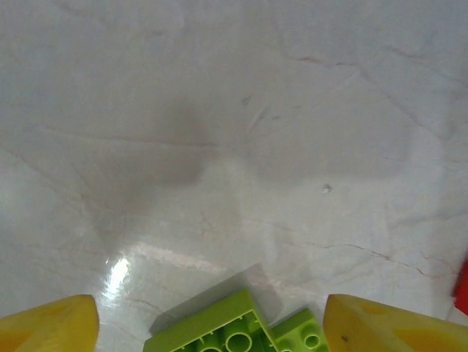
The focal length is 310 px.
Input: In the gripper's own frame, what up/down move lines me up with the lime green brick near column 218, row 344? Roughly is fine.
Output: down by 7 cm
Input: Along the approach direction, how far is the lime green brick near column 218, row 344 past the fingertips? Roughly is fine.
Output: 4 cm
